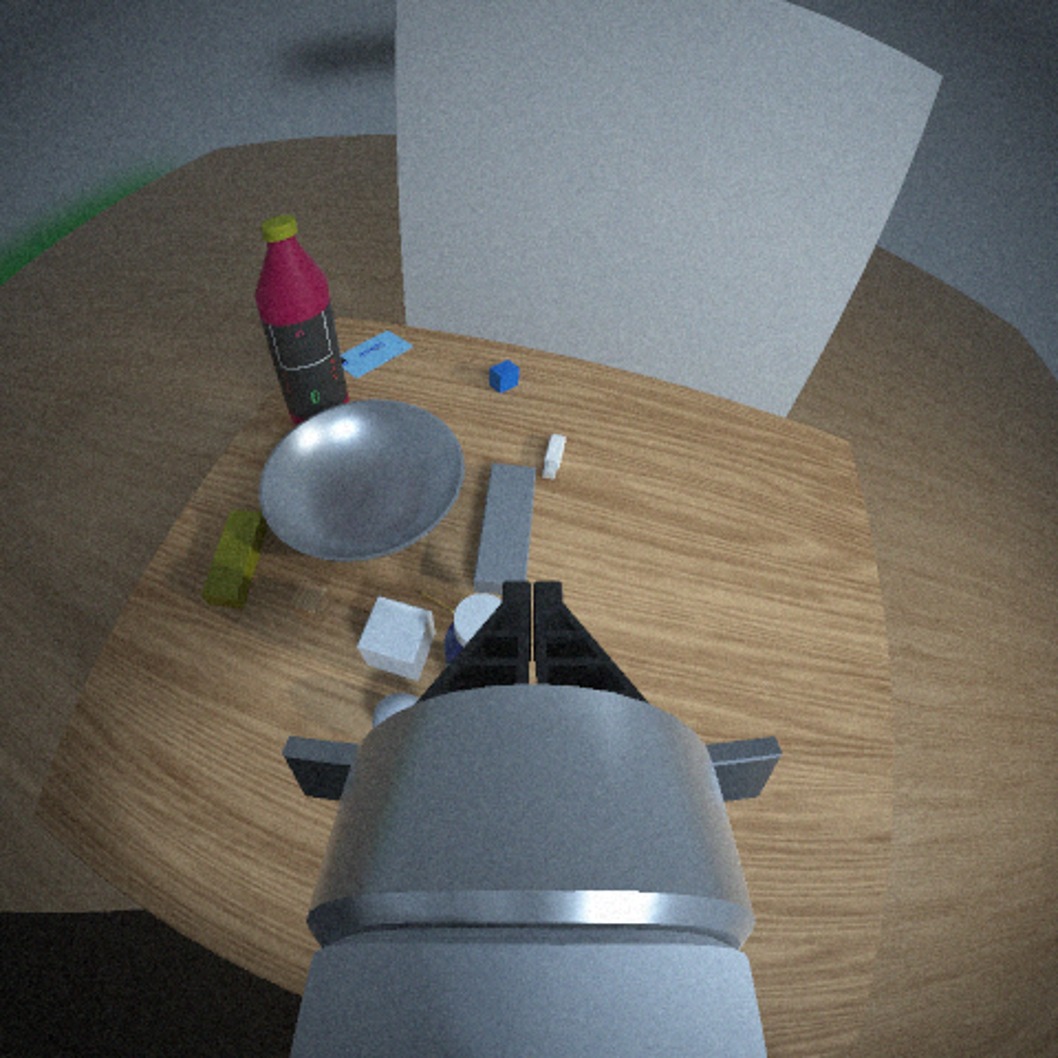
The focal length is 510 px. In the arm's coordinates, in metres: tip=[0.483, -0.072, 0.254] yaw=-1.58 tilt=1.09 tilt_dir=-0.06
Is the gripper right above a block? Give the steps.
Block: at (505, 527)
Going straight down, the gripper lands at: (501, 729)
Gap right in the picture: about -0.002 m
Gap up in the picture: about 0.157 m
Picture right, in the arm's axes = (cos(yaw), sin(yaw)) = (cos(-1.58), sin(-1.58)) = (-0.009, -1.000)
Picture up, in the arm's axes = (-sin(yaw), cos(yaw)) = (1.000, -0.009)
Move = gap right * picture right + gap up * picture up = -0.002 * (-0.009, -1.000) + 0.157 * (1.000, -0.009) = (0.157, 0.001) m
New position = tip + move = (0.483, -0.072) + (0.157, 0.001) = (0.640, -0.071) m
Distance to move = sqrt(0.157^2 + 0.001^2) = 0.157 m
Lined up (within 0.02 m)? 0.157 >= 0.02, so no
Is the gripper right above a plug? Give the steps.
Plug: at (554, 457)
Going straight down, the gripper lands at: (501, 729)
Gap right in the picture: about 0.041 m
Gap up in the picture: about 0.248 m
Picture right, in the arm's axes = (cos(yaw), sin(yaw)) = (cos(-1.58), sin(-1.58)) = (-0.009, -1.000)
Picture up, in the arm's axes = (-sin(yaw), cos(yaw)) = (1.000, -0.009)
Move = gap right * picture right + gap up * picture up = 0.041 * (-0.009, -1.000) + 0.248 * (1.000, -0.009) = (0.248, -0.043) m
New position = tip + move = (0.483, -0.072) + (0.248, -0.043) = (0.731, -0.115) m
Distance to move = sqrt(0.248^2 + (-0.043)^2) = 0.252 m
Lined up (within 0.02 m)? 0.252 >= 0.02, so no
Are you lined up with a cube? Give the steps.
Cube: at (397, 638)
Going straight down, the gripper lands at: (501, 729)
Gap right in the picture: about -0.073 m
Gap up in the picture: about 0.049 m
Picture right, in the arm's axes = (cos(yaw), sin(yaw)) = (cos(-1.58), sin(-1.58)) = (-0.009, -1.000)
Picture up, in the arm's axes = (-sin(yaw), cos(yaw)) = (1.000, -0.009)
Move = gap right * picture right + gap up * picture up = -0.073 * (-0.009, -1.000) + 0.049 * (1.000, -0.009) = (0.050, 0.073) m
New position = tip + move = (0.483, -0.072) + (0.050, 0.073) = (0.533, 0.001) m
Distance to move = sqrt(0.050^2 + 0.073^2) = 0.088 m
Lined up (within 0.02 m)? 0.088 >= 0.02, so no
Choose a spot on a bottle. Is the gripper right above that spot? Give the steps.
Bottle: at (298, 322)
Going straight down, the gripper lands at: (501, 729)
Gap right in the picture: about -0.194 m
Gap up in the picture: about 0.287 m
Picture right, in the arm's axes = (cos(yaw), sin(yaw)) = (cos(-1.58), sin(-1.58)) = (-0.009, -1.000)
Picture up, in the arm's axes = (-sin(yaw), cos(yaw)) = (1.000, -0.009)
Move = gap right * picture right + gap up * picture up = -0.194 * (-0.009, -1.000) + 0.287 * (1.000, -0.009) = (0.289, 0.191) m
New position = tip + move = (0.483, -0.072) + (0.289, 0.191) = (0.772, 0.119) m
Distance to move = sqrt(0.289^2 + 0.191^2) = 0.346 m
Lined up (within 0.02 m)? 0.346 >= 0.02, so no
